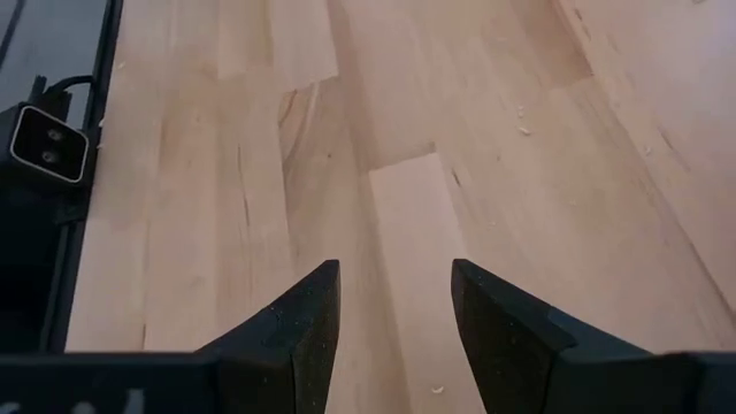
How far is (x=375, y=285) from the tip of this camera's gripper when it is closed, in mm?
82

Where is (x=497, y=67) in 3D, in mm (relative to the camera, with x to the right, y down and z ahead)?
(78, -84, 221)

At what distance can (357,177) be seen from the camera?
0.708ft

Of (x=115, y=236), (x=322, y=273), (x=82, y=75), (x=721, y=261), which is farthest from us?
(x=82, y=75)

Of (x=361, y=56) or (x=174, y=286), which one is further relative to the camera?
(x=361, y=56)

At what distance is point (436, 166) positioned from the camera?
0.674ft

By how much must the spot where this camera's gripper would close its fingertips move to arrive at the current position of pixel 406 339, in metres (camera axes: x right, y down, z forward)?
(0.009, 0.043, 0.065)

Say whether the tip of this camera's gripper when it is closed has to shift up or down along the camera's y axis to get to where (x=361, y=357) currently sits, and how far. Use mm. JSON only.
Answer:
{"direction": "down", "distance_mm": 52}

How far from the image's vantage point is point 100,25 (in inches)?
13.92

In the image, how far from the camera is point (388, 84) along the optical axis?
9.31 inches

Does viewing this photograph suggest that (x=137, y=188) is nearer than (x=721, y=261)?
No

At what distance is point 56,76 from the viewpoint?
1.103 ft

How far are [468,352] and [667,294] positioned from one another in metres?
0.118

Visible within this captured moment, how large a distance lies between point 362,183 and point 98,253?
181mm

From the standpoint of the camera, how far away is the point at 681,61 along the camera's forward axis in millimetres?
193

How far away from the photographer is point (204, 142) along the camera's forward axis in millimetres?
258

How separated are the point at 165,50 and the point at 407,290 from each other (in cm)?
28.7

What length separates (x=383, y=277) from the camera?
0.619ft

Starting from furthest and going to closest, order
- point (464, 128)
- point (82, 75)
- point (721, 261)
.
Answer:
1. point (82, 75)
2. point (464, 128)
3. point (721, 261)

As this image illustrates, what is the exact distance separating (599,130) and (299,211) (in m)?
0.166

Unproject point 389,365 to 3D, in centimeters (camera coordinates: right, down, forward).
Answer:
(1.1, 7.2, 17.2)

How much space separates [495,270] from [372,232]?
6.4cm

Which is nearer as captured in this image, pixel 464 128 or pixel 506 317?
pixel 506 317

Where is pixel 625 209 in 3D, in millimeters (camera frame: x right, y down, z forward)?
(121, 1, 172)

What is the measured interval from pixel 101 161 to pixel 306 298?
277 mm

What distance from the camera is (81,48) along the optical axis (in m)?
0.346

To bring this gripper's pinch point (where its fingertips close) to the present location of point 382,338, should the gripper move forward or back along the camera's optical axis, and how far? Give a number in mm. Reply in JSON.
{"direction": "forward", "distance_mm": 68}
